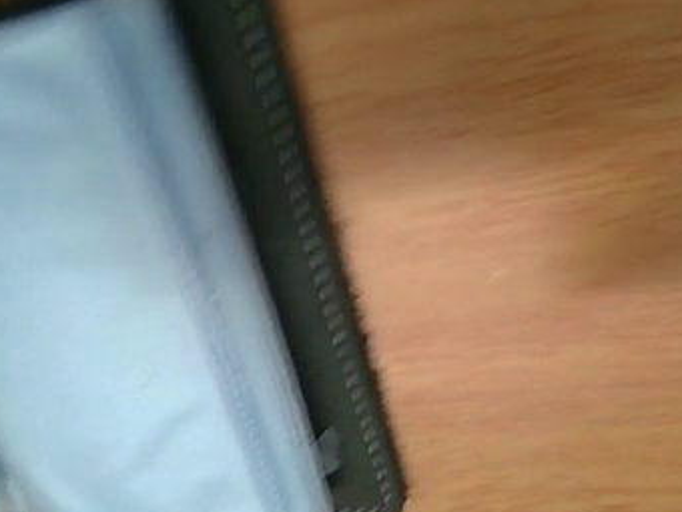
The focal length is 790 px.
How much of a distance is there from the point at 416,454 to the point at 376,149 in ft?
0.193

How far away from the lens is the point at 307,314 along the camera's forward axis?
0.130 meters

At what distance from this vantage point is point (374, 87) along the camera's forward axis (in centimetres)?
11.6

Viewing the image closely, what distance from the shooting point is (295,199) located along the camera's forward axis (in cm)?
12.3

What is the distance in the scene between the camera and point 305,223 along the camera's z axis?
0.124 metres

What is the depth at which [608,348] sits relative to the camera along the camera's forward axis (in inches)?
5.00

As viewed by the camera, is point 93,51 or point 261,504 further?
point 261,504

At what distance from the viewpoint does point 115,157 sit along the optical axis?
116 millimetres

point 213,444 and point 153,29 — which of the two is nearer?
point 153,29

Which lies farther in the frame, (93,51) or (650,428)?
(650,428)

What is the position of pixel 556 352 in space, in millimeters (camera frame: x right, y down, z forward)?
(35, 16, 129)

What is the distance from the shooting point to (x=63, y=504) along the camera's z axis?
151 millimetres

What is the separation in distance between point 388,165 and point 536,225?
0.080 feet

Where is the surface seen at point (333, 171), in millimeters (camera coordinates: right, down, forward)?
(-1, -13, 123)

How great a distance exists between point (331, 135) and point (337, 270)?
0.022 m

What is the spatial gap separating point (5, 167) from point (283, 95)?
0.144ft

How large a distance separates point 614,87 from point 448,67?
2.3 centimetres

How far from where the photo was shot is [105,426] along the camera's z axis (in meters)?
0.140

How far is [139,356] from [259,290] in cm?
2.5

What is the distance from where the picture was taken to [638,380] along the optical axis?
0.129 m

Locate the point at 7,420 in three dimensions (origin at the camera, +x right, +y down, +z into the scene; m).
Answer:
(-0.062, 0.030, 0.143)
